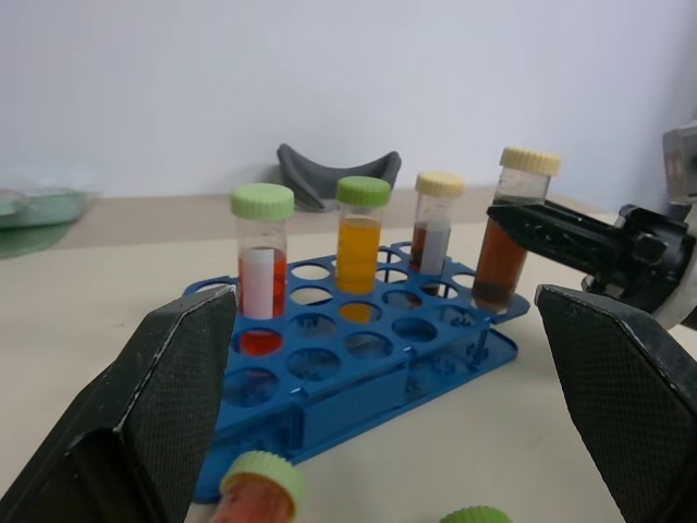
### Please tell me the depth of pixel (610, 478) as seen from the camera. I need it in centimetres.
7.4 centimetres

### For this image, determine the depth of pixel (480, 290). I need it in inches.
11.3 inches

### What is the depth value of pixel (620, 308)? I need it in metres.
0.077 metres

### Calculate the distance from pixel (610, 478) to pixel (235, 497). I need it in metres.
0.136 metres

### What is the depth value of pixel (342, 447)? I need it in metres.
0.227 metres

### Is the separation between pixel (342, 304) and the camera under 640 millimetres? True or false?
true

